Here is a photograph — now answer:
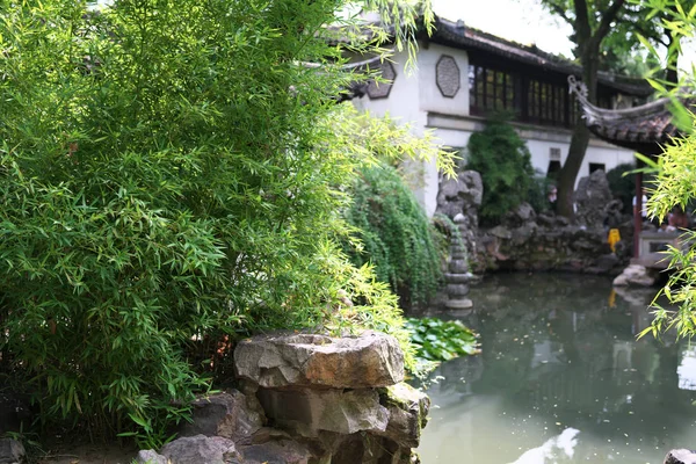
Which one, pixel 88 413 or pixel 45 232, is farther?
pixel 88 413

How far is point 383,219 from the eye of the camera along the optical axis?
25.7ft

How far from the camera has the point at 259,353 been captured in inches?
101

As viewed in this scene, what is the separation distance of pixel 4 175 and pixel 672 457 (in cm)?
278

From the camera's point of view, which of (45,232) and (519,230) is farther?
(519,230)

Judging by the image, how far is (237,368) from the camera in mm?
2605

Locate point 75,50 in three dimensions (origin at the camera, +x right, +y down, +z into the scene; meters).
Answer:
(-1.09, -0.73, 2.59)

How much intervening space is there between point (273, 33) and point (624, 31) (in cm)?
1571

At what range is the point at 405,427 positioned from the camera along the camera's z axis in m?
2.92

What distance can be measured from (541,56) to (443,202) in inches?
231

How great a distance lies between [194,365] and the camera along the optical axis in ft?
9.04

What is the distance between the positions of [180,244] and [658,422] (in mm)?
3783

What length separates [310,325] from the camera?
2.80 m

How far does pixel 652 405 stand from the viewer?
16.0 ft

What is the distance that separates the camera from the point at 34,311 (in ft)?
7.02

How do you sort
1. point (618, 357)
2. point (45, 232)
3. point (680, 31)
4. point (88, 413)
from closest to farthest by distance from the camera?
point (680, 31)
point (45, 232)
point (88, 413)
point (618, 357)

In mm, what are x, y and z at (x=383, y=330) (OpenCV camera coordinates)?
(166, 461, 3045)

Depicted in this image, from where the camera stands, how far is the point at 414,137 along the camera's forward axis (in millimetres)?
3393

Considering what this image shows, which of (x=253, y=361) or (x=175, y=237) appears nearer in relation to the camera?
(x=175, y=237)

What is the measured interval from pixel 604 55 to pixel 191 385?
65.2ft

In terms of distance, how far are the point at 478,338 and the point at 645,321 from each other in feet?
8.37

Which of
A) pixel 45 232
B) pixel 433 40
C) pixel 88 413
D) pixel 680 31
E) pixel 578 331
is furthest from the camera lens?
pixel 433 40

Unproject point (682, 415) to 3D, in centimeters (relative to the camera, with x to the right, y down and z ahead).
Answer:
(238, 131, 461)
